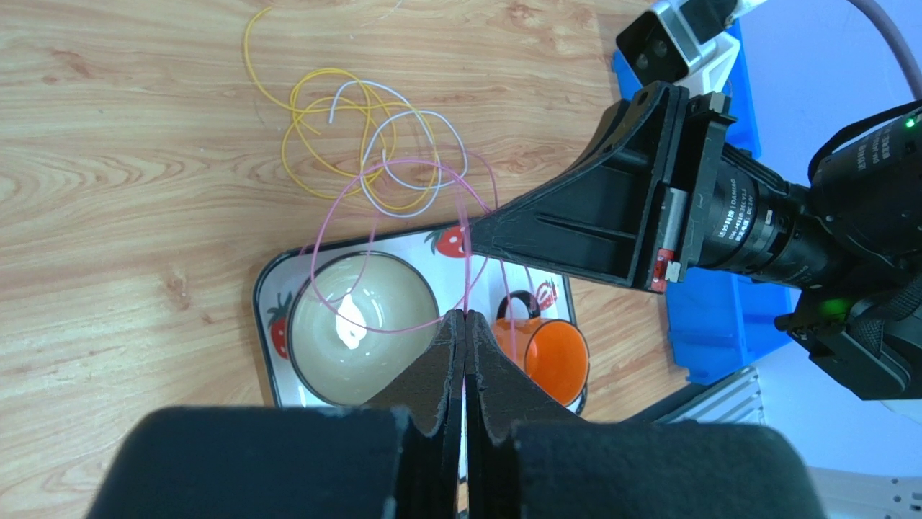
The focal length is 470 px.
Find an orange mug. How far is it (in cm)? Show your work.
Location: (549, 355)
Opposite edges: (500, 304), (586, 382)
Size in pixels = √((586 − 500)² + (382 − 304)²) = 116 px
True size ≈ 12.0 cm
Depth = focal length × true size ÷ size in pixels = 470 × 12.0 ÷ 116 = 48.6 cm
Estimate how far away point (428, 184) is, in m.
0.497
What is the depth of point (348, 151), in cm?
45.2
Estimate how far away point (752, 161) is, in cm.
23.4
